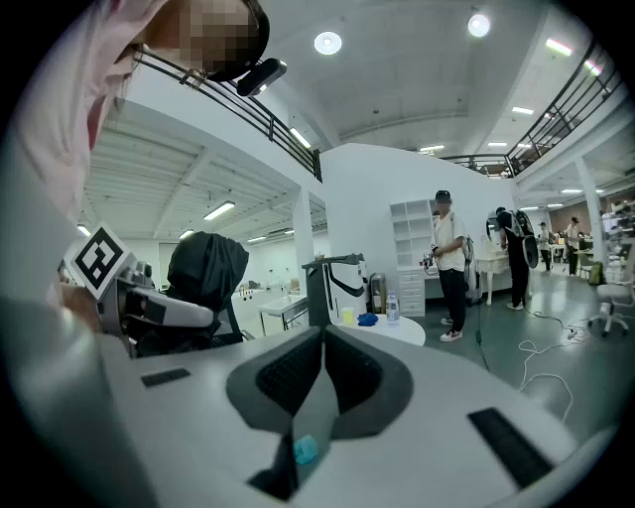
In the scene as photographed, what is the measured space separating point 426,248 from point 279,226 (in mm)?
4473

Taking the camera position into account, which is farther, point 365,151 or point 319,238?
point 319,238

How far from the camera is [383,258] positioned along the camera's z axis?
8.984 feet

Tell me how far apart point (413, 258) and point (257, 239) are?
519.2cm

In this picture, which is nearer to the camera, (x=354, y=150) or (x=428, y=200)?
(x=428, y=200)

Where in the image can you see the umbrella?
[205, 274]

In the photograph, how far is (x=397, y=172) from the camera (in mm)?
2579

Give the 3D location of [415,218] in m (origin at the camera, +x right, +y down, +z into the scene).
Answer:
(1.627, -0.569, 2.315)

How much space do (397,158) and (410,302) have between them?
272.5 cm

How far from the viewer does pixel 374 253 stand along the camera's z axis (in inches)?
110.85

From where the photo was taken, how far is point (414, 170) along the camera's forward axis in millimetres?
2439

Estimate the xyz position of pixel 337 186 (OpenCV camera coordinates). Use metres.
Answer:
(0.372, -1.448, 3.140)

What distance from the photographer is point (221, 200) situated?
281.6cm

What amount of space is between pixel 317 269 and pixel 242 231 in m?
4.777

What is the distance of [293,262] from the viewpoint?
18.803 ft

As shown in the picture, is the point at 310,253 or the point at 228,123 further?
the point at 310,253

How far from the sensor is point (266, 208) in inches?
131.22

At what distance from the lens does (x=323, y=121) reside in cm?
412.0

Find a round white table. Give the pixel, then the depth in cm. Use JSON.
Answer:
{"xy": [397, 333], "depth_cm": 62.2}
